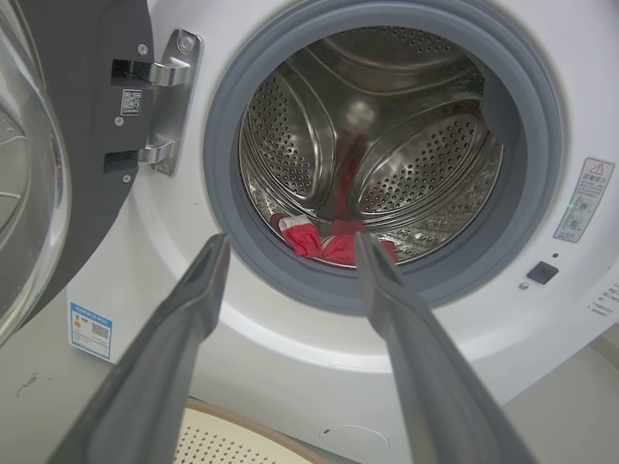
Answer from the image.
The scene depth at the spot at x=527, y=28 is 23.6 cm.
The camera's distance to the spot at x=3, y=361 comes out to 48.0 cm.
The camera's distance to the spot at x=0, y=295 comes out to 19.2 cm.
